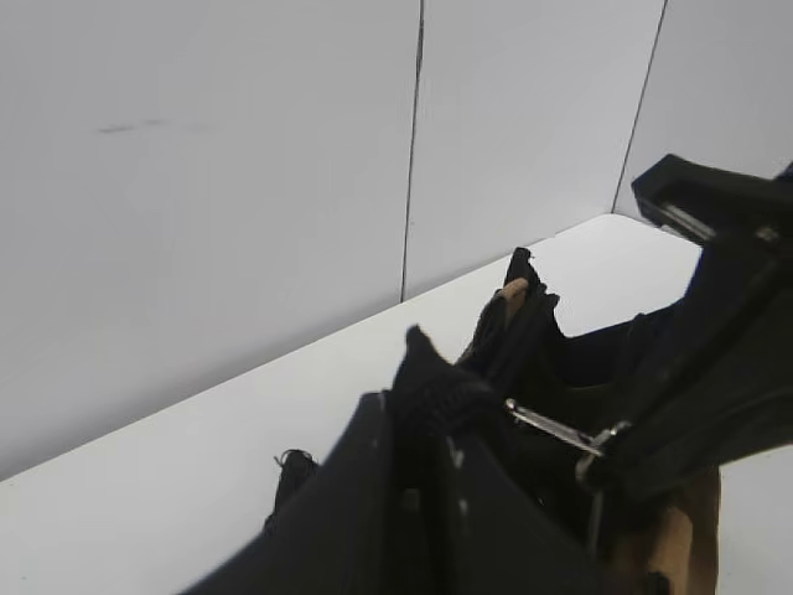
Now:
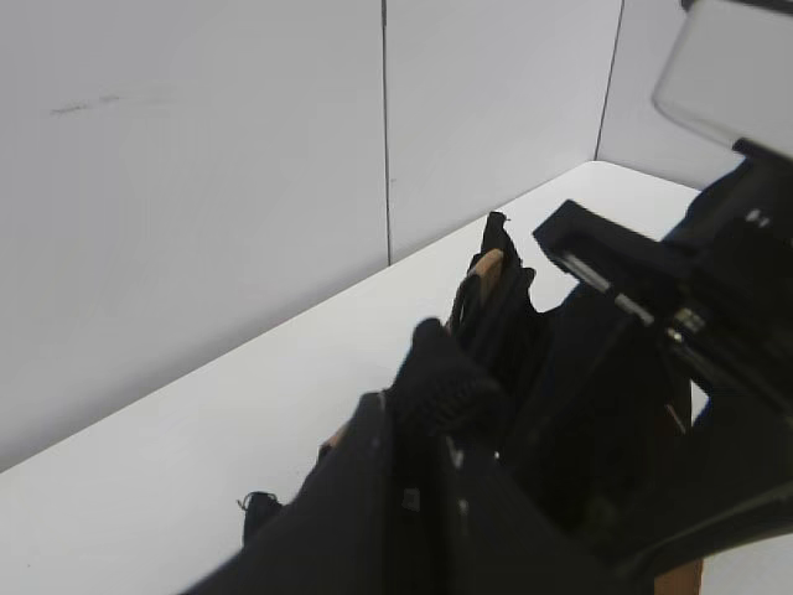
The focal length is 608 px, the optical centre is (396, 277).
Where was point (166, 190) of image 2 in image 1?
[200, 211]
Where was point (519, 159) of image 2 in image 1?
[539, 206]
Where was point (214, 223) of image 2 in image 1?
[242, 247]
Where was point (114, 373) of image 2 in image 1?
[131, 386]
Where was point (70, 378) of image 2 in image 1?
[88, 388]
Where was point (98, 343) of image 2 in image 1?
[119, 355]
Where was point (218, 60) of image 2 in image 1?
[261, 92]
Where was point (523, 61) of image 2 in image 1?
[549, 113]
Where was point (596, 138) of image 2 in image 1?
[615, 189]
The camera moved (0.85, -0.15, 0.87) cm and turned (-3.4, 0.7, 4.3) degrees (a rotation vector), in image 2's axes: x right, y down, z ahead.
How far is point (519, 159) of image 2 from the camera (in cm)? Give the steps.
In image 1: (539, 206)
Lens distortion: small
Corrected for the turn = (539, 206) rotated by (3.4, -0.7, -4.3) degrees = (525, 159)
Disparity in x = 525 - 519 = 6 px, too small to triangulate
Estimated depth ≈ 69.2 cm
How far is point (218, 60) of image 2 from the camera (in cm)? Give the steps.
In image 1: (261, 92)
Lens distortion: small
Corrected for the turn = (261, 92) rotated by (3.4, -0.7, -4.3) degrees = (235, 63)
Disparity in x = 235 - 218 = 17 px
Pixels from centre = 235 - 396 = -161 px
Depth = (focal length × move right - pixels from centre × move ahead) / disparity = (608 × 0.85 - (-161) × 0.87) / 17 = (516.8 - (-140.07)) / 17 = 656.87 / 17 = 38.6 cm
